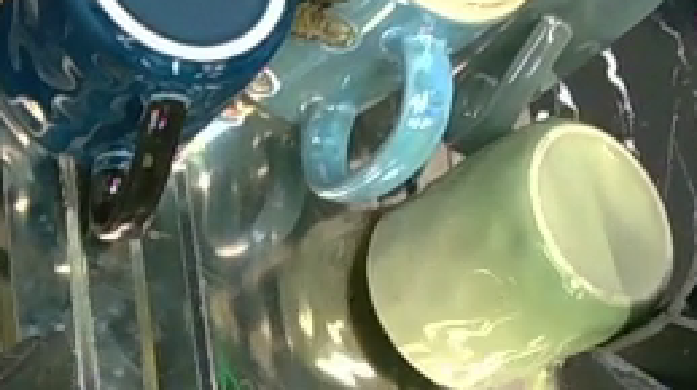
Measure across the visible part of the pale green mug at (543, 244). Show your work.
Actual span ≈ 11.5 cm
Edges: (384, 324), (656, 188)
Apparent span = √((656 - 384)² + (324 - 188)²) = 304 px
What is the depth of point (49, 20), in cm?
32.4
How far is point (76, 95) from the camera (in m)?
0.342
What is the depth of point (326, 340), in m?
0.418
